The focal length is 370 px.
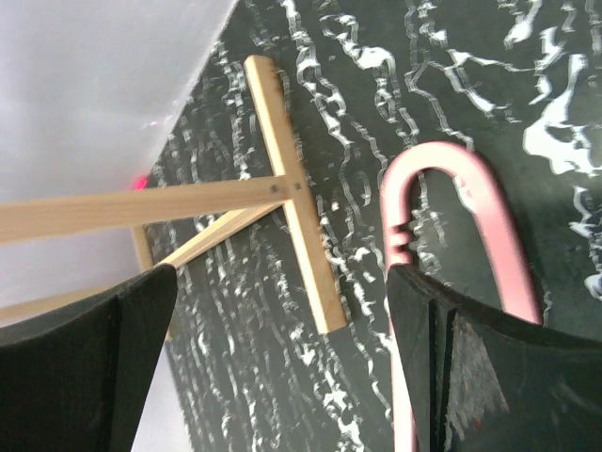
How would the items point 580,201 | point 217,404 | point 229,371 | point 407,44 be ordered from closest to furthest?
point 580,201 → point 407,44 → point 229,371 → point 217,404

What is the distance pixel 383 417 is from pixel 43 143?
0.628 meters

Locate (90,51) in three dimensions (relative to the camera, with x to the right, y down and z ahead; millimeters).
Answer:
(-248, -209, 430)

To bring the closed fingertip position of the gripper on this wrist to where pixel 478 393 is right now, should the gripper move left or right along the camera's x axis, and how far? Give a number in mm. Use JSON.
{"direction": "right", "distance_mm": 46}

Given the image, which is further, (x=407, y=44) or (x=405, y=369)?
(x=407, y=44)

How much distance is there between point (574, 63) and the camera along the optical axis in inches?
6.99

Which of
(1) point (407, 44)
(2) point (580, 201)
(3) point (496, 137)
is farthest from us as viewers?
(1) point (407, 44)

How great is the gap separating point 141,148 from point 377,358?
568mm

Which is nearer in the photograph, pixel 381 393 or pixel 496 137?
pixel 496 137

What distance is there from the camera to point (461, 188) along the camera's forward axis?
23.3 cm

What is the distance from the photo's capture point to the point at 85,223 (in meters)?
0.242

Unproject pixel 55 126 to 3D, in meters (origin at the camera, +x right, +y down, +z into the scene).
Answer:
(-0.371, -0.154, 0.550)

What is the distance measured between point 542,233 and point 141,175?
747mm

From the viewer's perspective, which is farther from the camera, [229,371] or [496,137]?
[229,371]

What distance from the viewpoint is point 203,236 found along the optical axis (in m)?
0.460

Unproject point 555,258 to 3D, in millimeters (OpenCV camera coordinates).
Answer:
(136, 16, 197)

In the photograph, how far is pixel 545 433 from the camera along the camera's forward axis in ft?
0.207

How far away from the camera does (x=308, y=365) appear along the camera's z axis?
1.309 ft

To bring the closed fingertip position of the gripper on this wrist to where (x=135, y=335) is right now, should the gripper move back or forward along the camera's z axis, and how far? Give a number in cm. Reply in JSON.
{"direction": "back", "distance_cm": 4.0}

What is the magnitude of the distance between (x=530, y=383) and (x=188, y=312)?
0.683m

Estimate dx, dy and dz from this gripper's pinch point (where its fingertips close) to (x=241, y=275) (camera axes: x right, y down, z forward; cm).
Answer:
(-7.2, 4.4, 34.2)

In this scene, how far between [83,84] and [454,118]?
0.473m

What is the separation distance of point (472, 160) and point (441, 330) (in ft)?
0.510

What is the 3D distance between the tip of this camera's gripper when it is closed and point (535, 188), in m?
0.150

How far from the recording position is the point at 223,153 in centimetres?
47.7

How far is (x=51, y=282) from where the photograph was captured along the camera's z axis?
0.790 metres

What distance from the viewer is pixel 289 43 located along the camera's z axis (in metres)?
0.342
